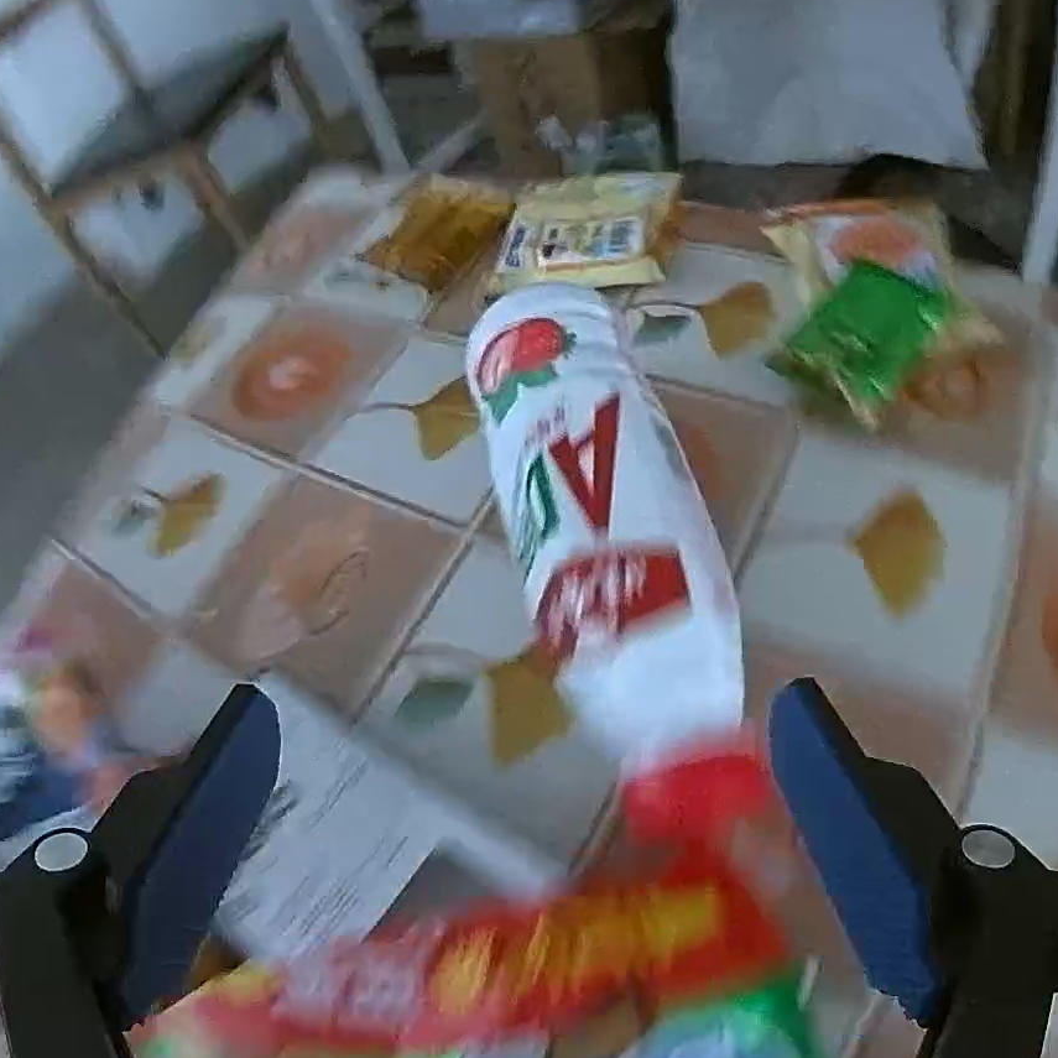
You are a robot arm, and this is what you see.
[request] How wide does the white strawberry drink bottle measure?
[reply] ~57 millimetres
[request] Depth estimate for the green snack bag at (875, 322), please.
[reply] ~275 millimetres
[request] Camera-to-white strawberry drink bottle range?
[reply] ~206 millimetres
